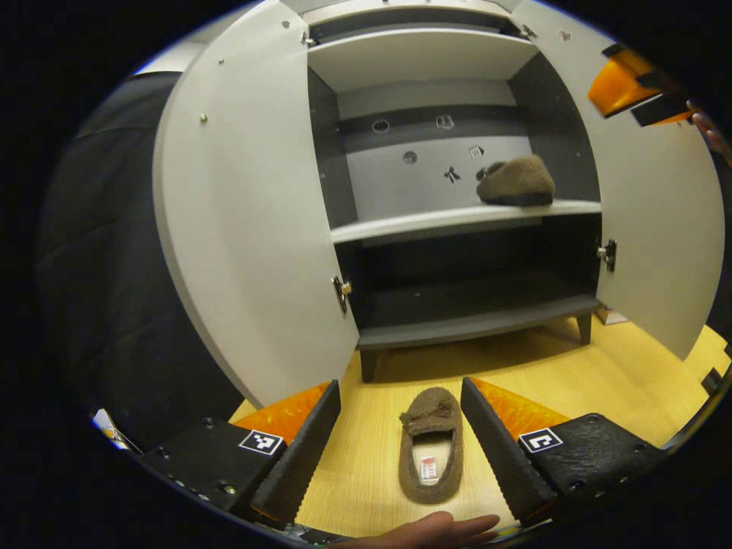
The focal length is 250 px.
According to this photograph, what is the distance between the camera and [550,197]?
0.270 meters

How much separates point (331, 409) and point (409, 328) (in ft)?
1.143

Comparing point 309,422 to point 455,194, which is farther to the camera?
point 455,194

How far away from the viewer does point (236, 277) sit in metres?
0.188

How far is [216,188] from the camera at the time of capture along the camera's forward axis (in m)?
0.164

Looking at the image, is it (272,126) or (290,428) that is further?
(272,126)

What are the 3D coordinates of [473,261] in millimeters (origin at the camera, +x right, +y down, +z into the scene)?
(274, -38, 582)

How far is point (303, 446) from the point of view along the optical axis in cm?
7.8

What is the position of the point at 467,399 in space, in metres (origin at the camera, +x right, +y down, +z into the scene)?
(0.056, 0.084, 0.117)

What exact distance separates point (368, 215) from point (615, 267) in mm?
570

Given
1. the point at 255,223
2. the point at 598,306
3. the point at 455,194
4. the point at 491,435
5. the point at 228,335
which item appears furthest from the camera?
the point at 455,194

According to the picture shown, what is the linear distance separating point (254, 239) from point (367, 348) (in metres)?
0.324

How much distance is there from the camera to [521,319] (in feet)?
1.220

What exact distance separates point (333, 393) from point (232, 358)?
8.9cm

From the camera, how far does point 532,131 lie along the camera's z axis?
43.0 centimetres

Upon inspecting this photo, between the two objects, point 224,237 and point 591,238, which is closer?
point 224,237

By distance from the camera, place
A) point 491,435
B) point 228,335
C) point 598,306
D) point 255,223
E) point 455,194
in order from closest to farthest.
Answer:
point 491,435 < point 228,335 < point 255,223 < point 598,306 < point 455,194

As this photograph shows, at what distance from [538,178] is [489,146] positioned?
338mm

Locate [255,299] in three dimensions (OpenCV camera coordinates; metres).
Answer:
(-0.102, 0.025, 0.208)

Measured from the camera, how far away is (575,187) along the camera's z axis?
13.43 inches

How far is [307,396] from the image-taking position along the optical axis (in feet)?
0.402

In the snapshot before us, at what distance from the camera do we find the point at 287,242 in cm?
27.7

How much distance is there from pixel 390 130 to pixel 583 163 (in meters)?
0.480
